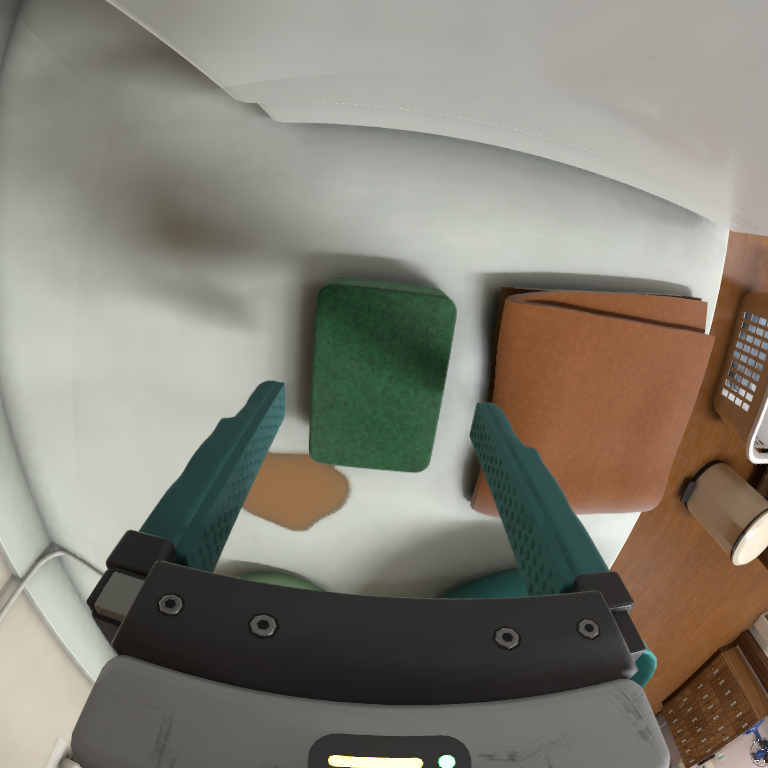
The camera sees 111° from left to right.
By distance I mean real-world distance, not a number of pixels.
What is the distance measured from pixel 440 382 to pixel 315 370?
0.197ft

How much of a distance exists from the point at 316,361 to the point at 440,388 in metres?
0.061

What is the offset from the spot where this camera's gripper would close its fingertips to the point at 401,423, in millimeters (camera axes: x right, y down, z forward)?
(11, 9, 29)

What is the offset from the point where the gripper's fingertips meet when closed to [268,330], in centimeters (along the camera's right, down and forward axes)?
(-6.2, -4.1, 4.4)

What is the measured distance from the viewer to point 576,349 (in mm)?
193

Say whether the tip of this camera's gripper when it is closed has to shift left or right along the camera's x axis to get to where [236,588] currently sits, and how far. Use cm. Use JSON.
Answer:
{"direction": "left", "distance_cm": 2.2}

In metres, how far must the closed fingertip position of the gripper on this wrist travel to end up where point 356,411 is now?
0.029

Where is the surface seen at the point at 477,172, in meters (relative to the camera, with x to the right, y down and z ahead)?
(0.048, -0.109, 0.181)

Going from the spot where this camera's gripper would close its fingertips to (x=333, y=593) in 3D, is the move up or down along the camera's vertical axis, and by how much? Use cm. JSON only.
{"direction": "down", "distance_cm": 2.2}

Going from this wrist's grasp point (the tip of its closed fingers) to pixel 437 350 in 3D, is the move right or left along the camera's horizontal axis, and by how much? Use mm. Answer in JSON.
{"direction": "right", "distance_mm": 27}

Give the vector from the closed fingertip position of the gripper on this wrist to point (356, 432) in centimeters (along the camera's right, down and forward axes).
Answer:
(-1.2, 1.3, 3.1)

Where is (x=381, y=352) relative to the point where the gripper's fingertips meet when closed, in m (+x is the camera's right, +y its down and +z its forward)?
(0.001, -0.026, 0.016)

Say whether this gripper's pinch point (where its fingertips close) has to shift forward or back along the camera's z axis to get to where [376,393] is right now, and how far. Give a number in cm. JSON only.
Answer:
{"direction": "forward", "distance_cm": 2.3}

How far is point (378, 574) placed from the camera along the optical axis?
281mm

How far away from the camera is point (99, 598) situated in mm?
52

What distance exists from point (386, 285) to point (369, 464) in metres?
0.092

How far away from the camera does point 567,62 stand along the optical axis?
6.1 centimetres

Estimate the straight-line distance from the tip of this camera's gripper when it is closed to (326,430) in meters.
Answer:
0.043

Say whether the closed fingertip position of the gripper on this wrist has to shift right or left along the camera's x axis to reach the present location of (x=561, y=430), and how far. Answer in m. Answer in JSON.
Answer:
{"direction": "right", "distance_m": 0.104}

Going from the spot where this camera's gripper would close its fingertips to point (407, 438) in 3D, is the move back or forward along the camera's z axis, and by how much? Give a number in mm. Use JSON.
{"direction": "forward", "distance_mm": 32}
